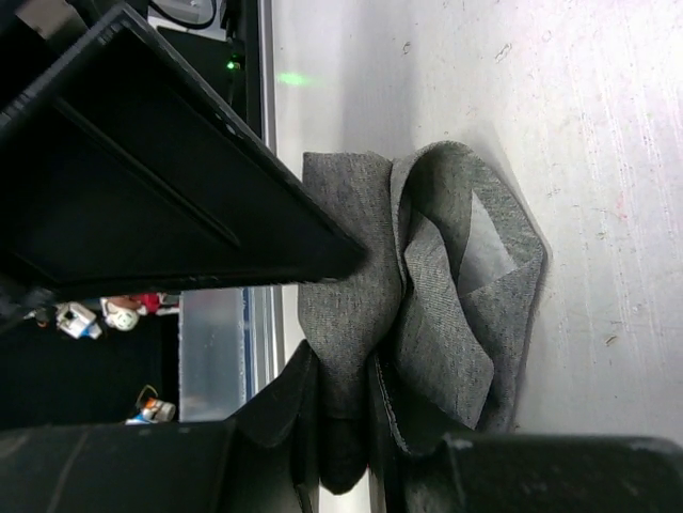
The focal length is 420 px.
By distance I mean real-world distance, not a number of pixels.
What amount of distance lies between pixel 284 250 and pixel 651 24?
3.44 inches

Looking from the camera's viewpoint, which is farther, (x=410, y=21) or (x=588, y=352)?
(x=410, y=21)

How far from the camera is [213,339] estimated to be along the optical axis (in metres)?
0.439

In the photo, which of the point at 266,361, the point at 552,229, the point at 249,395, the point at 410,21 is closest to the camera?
the point at 552,229

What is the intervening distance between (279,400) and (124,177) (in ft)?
0.199

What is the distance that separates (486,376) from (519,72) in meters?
0.071

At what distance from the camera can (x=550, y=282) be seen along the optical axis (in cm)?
8.9

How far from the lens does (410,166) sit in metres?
0.115

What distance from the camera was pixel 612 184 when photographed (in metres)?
0.077

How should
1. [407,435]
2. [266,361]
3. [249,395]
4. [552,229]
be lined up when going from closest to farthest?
[407,435], [552,229], [266,361], [249,395]

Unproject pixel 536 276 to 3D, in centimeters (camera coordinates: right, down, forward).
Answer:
(3.9, 0.3, 8.8)

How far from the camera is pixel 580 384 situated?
0.083 meters

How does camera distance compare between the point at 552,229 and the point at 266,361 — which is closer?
the point at 552,229

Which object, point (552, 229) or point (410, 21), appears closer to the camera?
point (552, 229)

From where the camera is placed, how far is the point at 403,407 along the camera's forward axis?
83 mm

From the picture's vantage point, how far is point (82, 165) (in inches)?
3.62

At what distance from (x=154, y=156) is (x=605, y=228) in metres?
0.096

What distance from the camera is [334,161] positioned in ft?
0.417

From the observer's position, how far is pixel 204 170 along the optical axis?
10.0 cm

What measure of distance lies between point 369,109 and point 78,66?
0.100 m

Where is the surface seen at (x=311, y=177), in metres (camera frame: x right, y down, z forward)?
(-0.012, -0.025, 0.125)

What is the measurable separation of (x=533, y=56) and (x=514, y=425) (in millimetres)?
84

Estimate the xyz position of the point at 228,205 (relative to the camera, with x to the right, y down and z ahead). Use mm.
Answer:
(-30, -14, 103)
